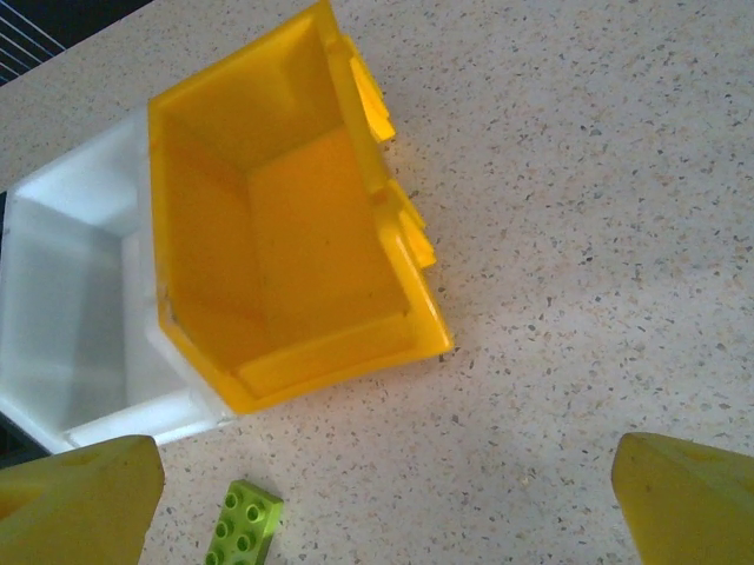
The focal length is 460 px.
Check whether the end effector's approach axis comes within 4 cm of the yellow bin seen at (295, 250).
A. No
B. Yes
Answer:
A
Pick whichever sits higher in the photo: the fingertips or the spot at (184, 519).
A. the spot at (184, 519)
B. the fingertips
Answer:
B
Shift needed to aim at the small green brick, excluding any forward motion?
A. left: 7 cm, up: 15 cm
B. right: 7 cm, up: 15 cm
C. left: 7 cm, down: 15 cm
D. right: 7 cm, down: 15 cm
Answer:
C
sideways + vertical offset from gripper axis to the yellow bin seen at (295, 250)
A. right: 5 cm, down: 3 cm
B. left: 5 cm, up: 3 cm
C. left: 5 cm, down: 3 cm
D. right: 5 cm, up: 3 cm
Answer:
C
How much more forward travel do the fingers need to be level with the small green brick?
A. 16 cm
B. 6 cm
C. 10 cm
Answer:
C
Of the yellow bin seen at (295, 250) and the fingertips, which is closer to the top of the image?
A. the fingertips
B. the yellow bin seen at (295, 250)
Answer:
B
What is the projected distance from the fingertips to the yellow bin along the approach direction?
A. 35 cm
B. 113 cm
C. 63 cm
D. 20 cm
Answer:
D
